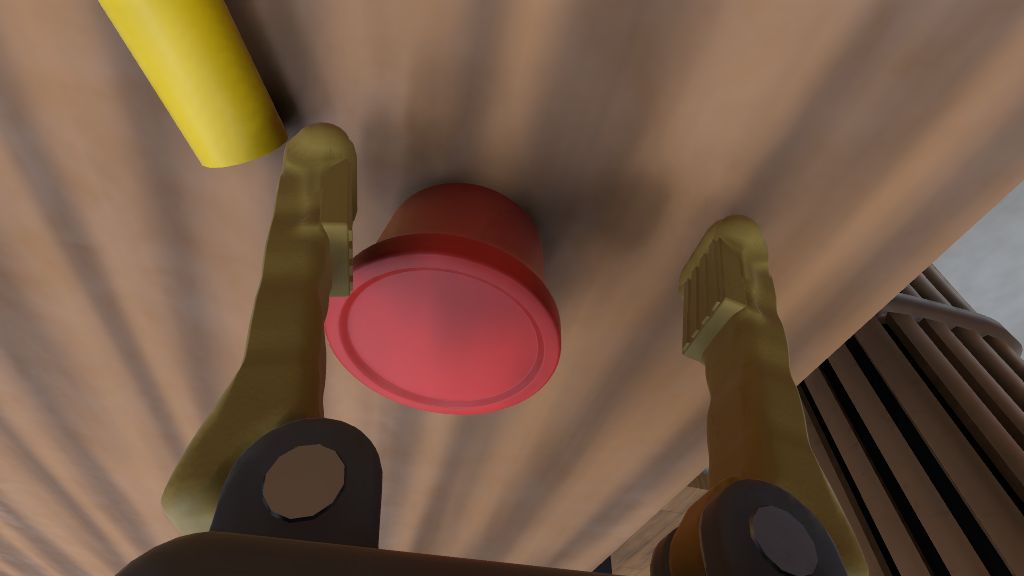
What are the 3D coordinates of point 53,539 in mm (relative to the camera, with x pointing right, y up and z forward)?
(-447, -245, 436)

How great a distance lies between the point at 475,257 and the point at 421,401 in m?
0.067

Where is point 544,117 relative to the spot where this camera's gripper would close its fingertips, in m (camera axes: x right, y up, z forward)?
(0.004, 0.030, 0.005)

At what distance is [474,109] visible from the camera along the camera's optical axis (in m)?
0.139

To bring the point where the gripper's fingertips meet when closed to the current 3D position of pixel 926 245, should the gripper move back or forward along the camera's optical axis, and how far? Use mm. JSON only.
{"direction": "forward", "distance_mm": 27}

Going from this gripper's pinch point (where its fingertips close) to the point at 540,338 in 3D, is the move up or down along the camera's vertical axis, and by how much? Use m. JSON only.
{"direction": "down", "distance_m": 0.038}

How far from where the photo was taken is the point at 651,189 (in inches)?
6.01

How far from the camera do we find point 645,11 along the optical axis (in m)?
0.119

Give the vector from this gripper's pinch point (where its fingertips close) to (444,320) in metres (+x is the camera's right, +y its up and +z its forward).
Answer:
(-0.026, -0.032, -0.003)

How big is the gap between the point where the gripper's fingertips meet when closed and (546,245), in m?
0.038

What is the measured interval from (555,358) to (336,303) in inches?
2.59

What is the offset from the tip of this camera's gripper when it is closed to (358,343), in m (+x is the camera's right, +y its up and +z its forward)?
(-0.054, -0.040, 0.007)

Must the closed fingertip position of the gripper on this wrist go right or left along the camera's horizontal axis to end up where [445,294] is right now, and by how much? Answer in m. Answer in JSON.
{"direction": "left", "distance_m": 0.025}

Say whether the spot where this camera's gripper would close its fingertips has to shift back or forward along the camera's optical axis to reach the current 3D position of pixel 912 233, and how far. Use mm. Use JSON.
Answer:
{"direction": "forward", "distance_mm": 24}

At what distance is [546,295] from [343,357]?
2.69 inches

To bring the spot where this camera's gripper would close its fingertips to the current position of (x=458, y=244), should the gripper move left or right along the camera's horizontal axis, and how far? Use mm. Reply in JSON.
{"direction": "left", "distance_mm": 20}

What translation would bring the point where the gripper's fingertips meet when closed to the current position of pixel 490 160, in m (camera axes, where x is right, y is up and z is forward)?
(-0.014, 0.020, 0.016)

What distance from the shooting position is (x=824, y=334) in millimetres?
192

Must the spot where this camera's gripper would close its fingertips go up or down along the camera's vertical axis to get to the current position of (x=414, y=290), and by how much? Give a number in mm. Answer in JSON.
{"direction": "down", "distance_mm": 23}

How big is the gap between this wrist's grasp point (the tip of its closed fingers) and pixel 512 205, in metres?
0.022
